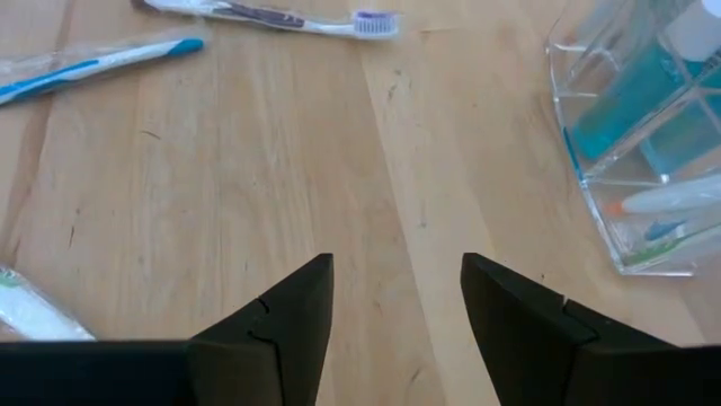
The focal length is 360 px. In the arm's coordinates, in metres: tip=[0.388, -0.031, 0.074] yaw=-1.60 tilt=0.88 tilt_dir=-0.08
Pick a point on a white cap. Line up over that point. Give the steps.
White cap: pixel (694, 28)
Going straight down, the gripper lands at: (374, 319)
Offset right in the image ≈ 0.128 m
Offset up in the image ≈ 0.103 m
Image right, in the arm's axes = (cos(yaw), sin(yaw)) = (cos(-1.60), sin(-1.60)) = (-0.029, -1.000)
Image up, in the arm's axes = (-sin(yaw), cos(yaw)) = (1.000, -0.029)
Move = offset right × image right + offset up × image up = 0.128 × (-0.029, -1.000) + 0.103 × (1.000, -0.029) = (0.099, -0.131) m
Target = tip + move = (0.388, -0.031) + (0.099, -0.131) = (0.487, -0.162) m
Distance to move = √(0.099² + (-0.131)²) = 0.164 m
Already lined up (within 0.02 m)? 0.164 ≥ 0.02, so no
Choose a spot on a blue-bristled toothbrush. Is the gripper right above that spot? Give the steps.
Blue-bristled toothbrush: pixel (24, 89)
Going straight down, the gripper lands at: (374, 319)
Offset right in the image ≈ -0.197 m
Offset up in the image ≈ 0.116 m
Image right, in the arm's axes = (cos(yaw), sin(yaw)) = (cos(-1.60), sin(-1.60)) = (-0.029, -1.000)
Image up, in the arm's axes = (-sin(yaw), cos(yaw)) = (1.000, -0.029)
Move = offset right × image right + offset up × image up = -0.197 × (-0.029, -1.000) + 0.116 × (1.000, -0.029) = (0.122, 0.194) m
Target = tip + move = (0.388, -0.031) + (0.122, 0.194) = (0.510, 0.163) m
Distance to move = √(0.122² + 0.194²) = 0.229 m
Lined up (within 0.02 m)? 0.229 ≥ 0.02, so no
